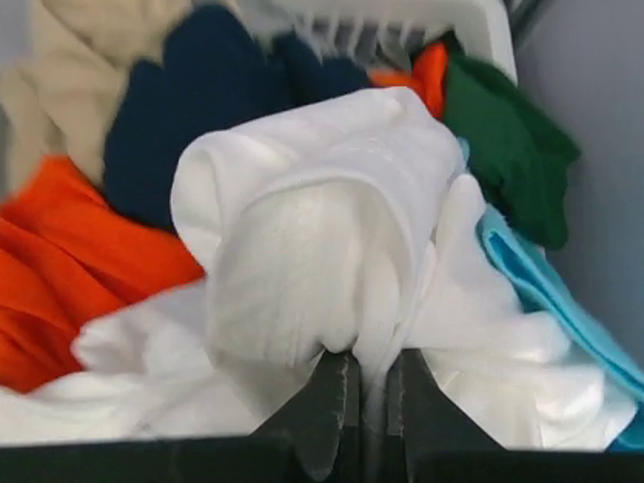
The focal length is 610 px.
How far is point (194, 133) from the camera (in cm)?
29.0
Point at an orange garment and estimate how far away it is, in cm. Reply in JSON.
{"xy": [57, 261], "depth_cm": 32.0}
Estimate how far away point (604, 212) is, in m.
0.421
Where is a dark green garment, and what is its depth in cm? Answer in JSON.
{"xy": [523, 155], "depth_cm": 38.3}
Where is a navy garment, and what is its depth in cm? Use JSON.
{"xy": [214, 84], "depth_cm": 28.3}
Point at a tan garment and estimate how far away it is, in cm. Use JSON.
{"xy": [105, 8], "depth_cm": 30.3}
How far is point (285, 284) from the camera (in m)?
0.120
